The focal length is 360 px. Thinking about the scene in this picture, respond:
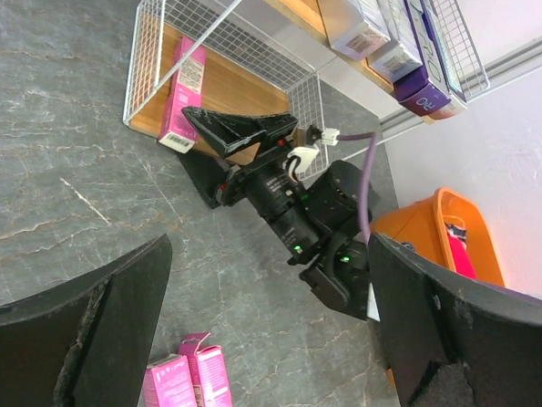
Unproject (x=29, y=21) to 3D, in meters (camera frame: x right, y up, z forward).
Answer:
(-0.266, 0.200, 0.387)

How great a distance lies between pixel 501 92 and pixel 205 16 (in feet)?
2.23

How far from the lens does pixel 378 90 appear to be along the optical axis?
2.898ft

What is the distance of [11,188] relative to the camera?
0.33 meters

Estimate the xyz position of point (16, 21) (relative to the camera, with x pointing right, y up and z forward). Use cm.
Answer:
(-27.2, 19.5, 37.8)

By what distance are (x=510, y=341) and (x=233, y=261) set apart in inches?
17.15

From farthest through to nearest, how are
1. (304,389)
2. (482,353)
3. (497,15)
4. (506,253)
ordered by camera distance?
1. (506,253)
2. (497,15)
3. (304,389)
4. (482,353)

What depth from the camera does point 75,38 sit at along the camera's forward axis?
0.42 metres

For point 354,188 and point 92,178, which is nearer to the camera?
point 354,188

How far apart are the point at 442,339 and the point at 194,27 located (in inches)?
22.86

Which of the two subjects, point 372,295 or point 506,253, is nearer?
point 372,295

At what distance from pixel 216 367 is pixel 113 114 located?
1.019 ft

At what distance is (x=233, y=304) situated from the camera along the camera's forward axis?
0.46 meters

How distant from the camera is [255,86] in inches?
24.20

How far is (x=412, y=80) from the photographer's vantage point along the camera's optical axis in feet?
1.21

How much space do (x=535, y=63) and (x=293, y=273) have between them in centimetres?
71.4

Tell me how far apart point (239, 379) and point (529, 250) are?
0.65 metres

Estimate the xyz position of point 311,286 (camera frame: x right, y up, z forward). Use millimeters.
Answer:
(45, -90, 392)

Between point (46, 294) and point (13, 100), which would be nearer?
point (46, 294)

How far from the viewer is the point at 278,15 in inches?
24.99

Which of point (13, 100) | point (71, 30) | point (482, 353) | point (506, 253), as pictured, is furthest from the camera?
point (506, 253)

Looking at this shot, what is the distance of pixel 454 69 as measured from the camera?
43.0cm

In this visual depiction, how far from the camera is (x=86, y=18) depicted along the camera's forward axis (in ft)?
1.44
